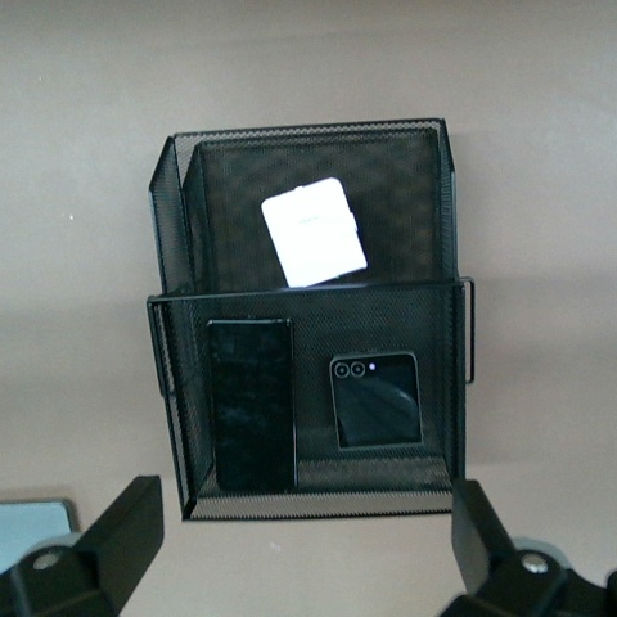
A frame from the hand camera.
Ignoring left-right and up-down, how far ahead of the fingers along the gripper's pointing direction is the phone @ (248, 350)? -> 25.4 cm
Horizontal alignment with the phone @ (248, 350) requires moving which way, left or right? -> left
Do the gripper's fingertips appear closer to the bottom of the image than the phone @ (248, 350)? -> yes
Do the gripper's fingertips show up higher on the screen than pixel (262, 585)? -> yes
